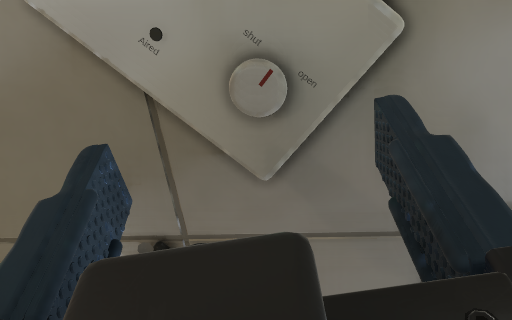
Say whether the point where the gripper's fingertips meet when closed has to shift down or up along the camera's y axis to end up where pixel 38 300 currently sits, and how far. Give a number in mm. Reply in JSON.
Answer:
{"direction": "down", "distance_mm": 35}

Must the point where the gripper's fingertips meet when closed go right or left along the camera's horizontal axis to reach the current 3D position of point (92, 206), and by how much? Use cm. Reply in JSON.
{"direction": "left", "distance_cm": 4.5}

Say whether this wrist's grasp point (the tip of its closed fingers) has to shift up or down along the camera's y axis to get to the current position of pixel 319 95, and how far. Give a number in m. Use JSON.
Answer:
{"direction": "up", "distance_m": 0.032}

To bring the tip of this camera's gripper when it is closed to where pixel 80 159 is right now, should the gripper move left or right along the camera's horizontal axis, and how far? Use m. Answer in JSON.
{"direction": "left", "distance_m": 0.056}

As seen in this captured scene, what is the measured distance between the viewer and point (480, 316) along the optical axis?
2.53 inches

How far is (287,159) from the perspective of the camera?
27.4 centimetres

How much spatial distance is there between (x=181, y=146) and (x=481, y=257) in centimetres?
22.3

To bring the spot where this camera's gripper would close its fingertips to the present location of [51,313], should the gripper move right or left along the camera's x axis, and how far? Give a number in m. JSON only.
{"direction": "left", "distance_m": 0.046}

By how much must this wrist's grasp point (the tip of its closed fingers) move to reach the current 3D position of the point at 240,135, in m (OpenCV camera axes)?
(-0.005, -0.012, 0.092)

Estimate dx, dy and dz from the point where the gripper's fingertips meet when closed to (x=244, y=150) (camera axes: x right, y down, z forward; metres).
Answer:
(-0.003, -0.003, 0.095)

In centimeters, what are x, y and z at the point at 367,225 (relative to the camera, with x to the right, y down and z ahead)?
(7.4, 4.3, 28.3)

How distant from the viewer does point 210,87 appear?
241mm

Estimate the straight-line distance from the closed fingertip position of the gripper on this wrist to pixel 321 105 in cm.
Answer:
8.9

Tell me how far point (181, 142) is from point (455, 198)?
209 millimetres

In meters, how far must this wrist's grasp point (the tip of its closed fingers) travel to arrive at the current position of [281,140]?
0.091

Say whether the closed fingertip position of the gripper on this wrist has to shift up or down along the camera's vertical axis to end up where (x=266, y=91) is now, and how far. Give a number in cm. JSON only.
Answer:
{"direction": "up", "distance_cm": 3.2}

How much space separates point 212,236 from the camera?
31.2 centimetres

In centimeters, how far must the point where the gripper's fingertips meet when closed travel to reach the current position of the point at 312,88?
8.8

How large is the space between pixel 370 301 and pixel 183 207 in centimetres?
24.6

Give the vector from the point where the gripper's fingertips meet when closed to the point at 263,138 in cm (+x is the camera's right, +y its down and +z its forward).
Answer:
(0.8, -1.0, 9.0)
